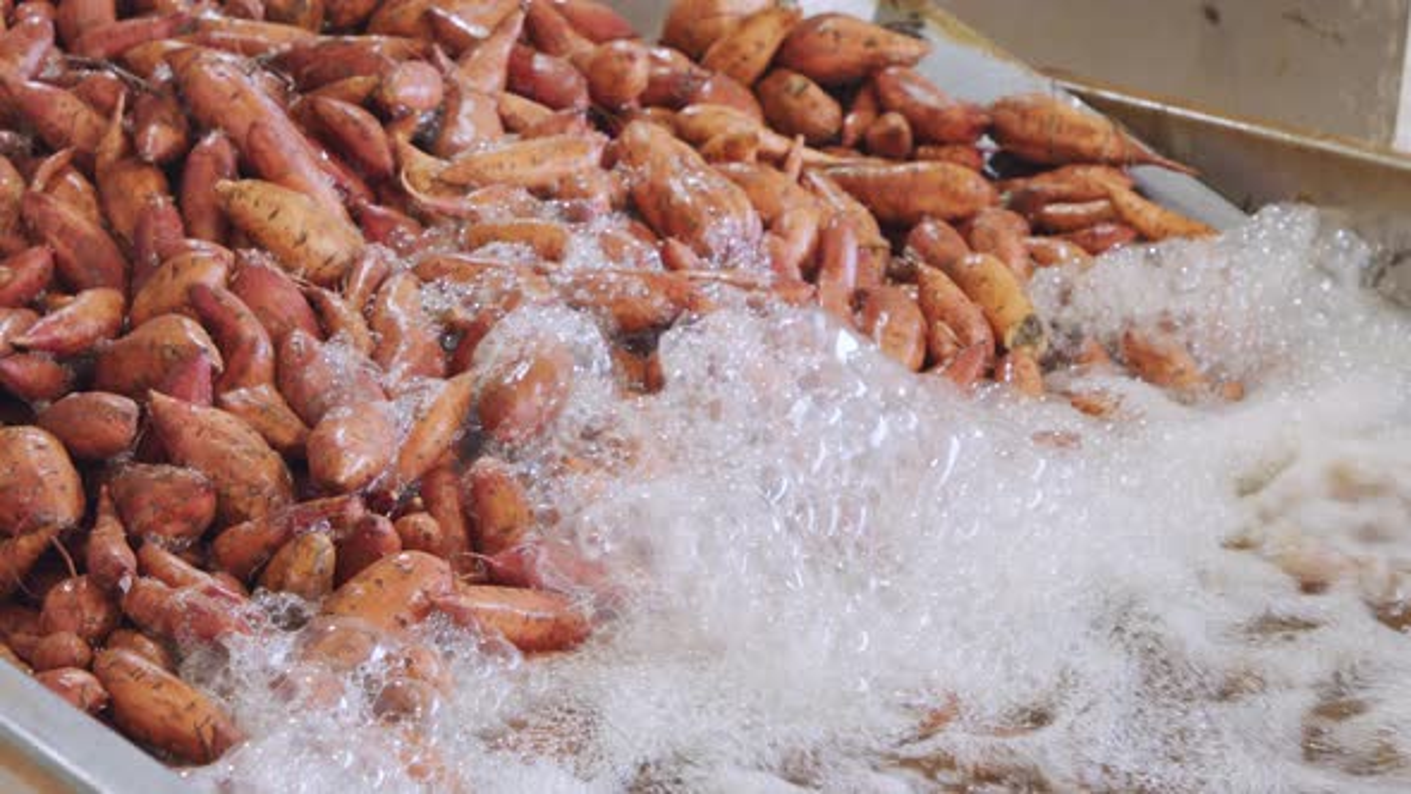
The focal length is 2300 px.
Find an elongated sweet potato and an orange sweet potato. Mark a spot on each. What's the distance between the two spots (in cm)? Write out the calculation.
Elongated sweet potato: at (1065, 135), depth ≈ 264.9 cm
Orange sweet potato: at (914, 190), depth ≈ 254.6 cm
Difference across the image ≈ 19.7 cm
Depth difference = 264.9 - 254.6 = 10.3 cm
Distance = √(difference across the image² + depth difference²) = √(19.7² + 10.3²) = 22.2 cm
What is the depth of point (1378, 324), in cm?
255.4
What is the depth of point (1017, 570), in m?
2.146
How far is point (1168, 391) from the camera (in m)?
2.428
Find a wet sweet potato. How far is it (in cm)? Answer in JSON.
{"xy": [163, 709], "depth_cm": 179.3}
